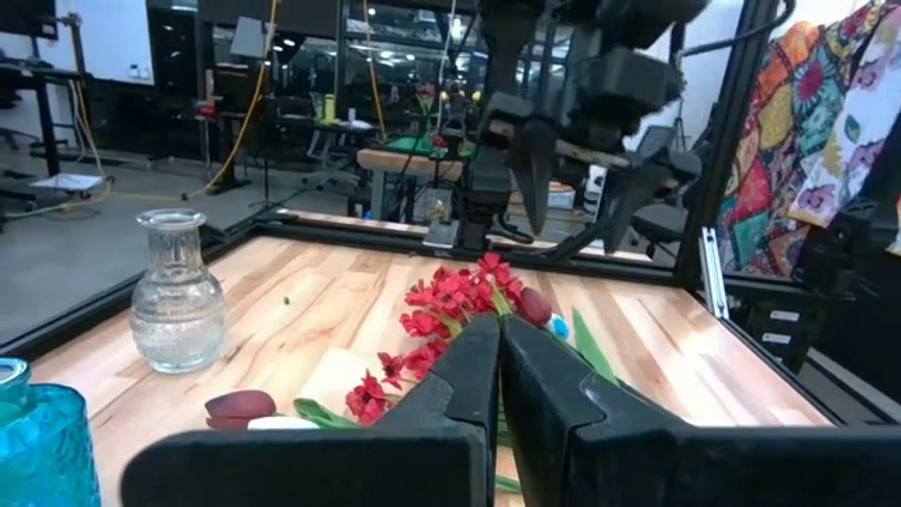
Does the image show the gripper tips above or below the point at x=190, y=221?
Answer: The gripper tips appear below the point at x=190, y=221 in the image.
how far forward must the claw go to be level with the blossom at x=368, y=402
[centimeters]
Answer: Around 19.2 centimeters to go.
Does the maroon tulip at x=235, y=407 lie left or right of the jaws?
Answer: That's left.
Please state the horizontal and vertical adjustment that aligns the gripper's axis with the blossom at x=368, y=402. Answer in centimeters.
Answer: You'd move 7.7 centimeters to the left and 16.7 centimeters down.
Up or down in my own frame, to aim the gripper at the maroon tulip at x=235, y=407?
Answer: Move down.
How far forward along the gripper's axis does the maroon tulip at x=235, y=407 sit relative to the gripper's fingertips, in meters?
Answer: About 0.168 meters, forward only.
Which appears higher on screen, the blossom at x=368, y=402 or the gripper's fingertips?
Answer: In the photo, the gripper's fingertips appear higher than the blossom at x=368, y=402.
